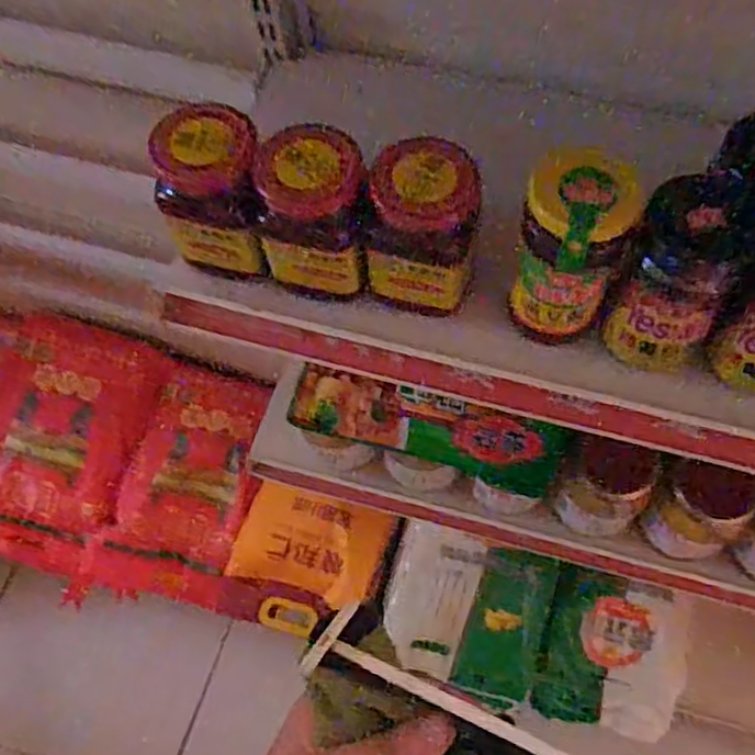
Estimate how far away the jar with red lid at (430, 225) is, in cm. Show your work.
Edge pixels: (428, 135), (414, 311)
True span: about 11.9 cm
Span in the image = sqrt((428 - 414)^2 + (311 - 135)^2) = 177 px
Focal length: about 710 px
Depth = focal length * true span / span in the image = 710 * 11.9 / 177 = 47.7 cm
